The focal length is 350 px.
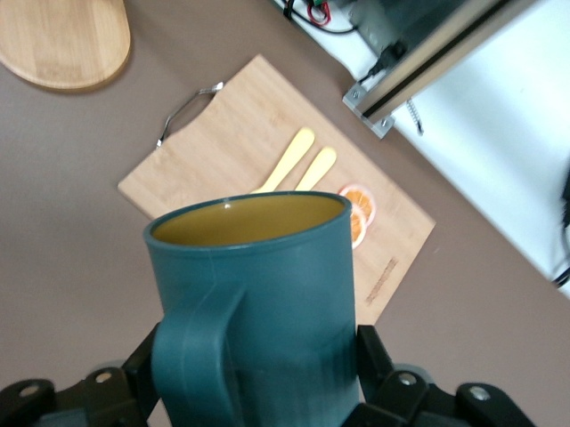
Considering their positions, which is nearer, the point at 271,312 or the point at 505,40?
the point at 271,312

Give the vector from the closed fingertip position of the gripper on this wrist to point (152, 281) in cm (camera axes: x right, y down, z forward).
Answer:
(-13.3, 0.6, 20.2)

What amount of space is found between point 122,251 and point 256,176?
16.7 cm

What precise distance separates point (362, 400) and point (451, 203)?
1.241 ft

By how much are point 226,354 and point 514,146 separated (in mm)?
661

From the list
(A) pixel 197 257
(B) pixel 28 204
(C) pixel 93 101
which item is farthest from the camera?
(C) pixel 93 101

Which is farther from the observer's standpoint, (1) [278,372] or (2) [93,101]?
(2) [93,101]

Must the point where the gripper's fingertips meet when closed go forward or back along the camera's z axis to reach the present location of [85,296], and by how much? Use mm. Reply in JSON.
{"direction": "forward", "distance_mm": 178}

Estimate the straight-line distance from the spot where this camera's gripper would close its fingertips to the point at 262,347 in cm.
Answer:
5.6

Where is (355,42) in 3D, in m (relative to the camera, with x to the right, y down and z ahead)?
(0.103, -0.265, 0.519)

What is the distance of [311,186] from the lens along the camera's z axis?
1.385 ft

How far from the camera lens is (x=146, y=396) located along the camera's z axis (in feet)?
0.395

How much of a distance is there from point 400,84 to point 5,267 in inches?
17.79

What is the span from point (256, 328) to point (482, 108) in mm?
625

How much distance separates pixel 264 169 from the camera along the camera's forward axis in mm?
411

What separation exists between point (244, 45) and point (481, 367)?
54.8 cm

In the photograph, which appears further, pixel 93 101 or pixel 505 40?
pixel 505 40

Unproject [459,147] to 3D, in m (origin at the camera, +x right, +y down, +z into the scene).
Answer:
(0.275, -0.113, 0.551)

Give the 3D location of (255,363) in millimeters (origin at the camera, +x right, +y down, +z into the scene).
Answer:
(-11, 48, 113)

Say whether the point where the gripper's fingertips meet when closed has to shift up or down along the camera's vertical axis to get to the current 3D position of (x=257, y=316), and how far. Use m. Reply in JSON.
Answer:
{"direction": "up", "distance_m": 0.031}

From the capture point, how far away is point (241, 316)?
0.109 m

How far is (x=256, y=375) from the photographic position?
11.4 centimetres

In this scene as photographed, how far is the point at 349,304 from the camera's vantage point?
13.2 cm

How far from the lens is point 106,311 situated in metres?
0.346

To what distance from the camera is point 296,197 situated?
16.2 cm

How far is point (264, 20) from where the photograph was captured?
46.4 centimetres

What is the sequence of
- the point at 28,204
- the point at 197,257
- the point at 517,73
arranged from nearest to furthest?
1. the point at 197,257
2. the point at 28,204
3. the point at 517,73
